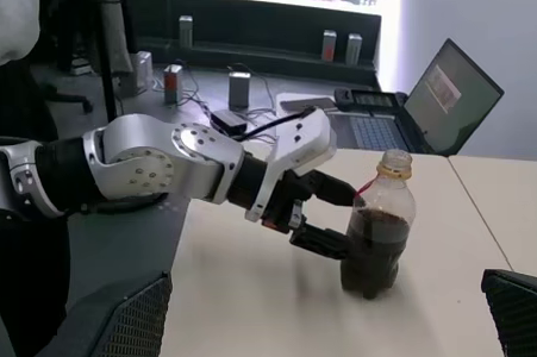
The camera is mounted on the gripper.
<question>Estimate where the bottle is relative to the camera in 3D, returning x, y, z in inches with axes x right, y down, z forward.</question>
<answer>(3.7, -1.2, 16.8)</answer>
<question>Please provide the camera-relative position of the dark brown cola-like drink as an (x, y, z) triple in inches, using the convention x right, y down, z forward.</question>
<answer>(3.5, -0.1, 17.1)</answer>
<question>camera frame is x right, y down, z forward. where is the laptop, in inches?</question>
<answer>(13.3, -10.8, 36.2)</answer>
